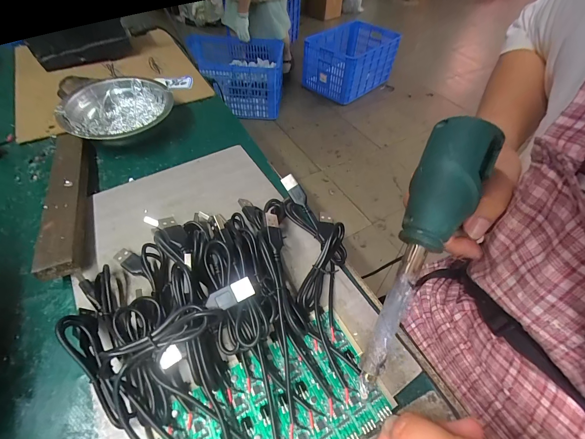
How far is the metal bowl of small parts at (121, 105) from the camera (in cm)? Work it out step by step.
Edges: (55, 117), (173, 100)
Physical size ≈ 14.8 cm
Size in the image = √((173 − 55)² + (117 − 100)²) = 119 px
Focal length ≈ 280 px
Distance = focal length × physical size / size in the image = 280 × 14.8 / 119 = 34.8 cm
